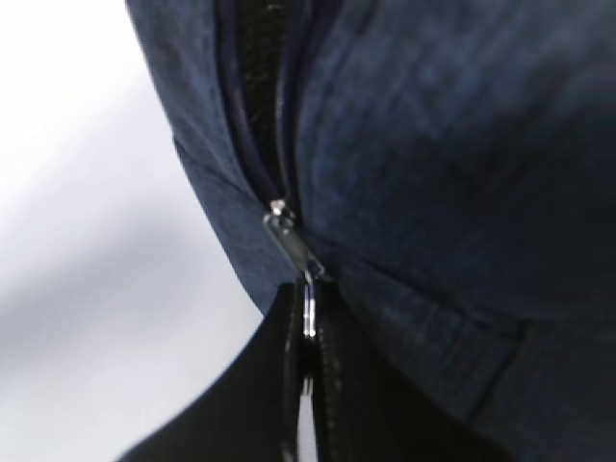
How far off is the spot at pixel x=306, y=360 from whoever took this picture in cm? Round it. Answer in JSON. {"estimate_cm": 11}
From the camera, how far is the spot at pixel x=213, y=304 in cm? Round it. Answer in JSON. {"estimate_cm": 21}
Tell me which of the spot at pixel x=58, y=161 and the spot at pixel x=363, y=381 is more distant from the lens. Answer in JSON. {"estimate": "spot at pixel x=58, y=161"}
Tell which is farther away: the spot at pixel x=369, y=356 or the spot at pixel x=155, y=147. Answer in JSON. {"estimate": "spot at pixel x=155, y=147"}
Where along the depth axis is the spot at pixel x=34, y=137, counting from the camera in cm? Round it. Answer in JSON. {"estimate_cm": 29}
